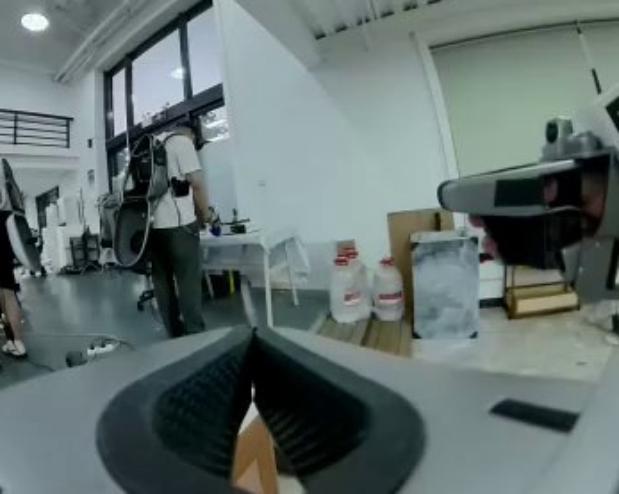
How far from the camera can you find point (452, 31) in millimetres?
2118

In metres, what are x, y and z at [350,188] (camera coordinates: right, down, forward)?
(0.443, -0.609, 2.834)

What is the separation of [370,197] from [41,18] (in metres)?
6.423

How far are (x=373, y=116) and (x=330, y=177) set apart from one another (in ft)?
2.557

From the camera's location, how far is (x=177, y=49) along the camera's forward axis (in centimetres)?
352.5

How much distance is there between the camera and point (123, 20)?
10.288ft

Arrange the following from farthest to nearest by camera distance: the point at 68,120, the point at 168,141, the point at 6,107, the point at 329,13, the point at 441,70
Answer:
the point at 68,120, the point at 6,107, the point at 441,70, the point at 329,13, the point at 168,141

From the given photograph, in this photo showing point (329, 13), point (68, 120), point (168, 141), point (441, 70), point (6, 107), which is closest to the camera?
point (168, 141)

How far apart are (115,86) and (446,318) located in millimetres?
6961

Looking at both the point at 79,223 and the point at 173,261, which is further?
the point at 79,223

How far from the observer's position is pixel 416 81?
2.370 m

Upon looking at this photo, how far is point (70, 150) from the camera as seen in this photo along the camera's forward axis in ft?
14.562

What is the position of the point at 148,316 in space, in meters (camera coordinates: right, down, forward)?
(-1.564, 0.761, 2.419)

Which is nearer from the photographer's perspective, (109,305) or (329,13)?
(329,13)

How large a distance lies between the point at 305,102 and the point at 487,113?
6.277ft

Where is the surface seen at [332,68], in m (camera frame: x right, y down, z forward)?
(0.326, -1.913, 2.570)

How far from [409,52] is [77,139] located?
6.828m

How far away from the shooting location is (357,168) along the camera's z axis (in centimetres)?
276.4

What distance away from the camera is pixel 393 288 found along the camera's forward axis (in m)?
2.497

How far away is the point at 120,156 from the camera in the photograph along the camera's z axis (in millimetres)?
4512

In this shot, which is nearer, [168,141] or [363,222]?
[168,141]

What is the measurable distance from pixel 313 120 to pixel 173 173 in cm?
180.3

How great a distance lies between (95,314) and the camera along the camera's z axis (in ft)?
7.781
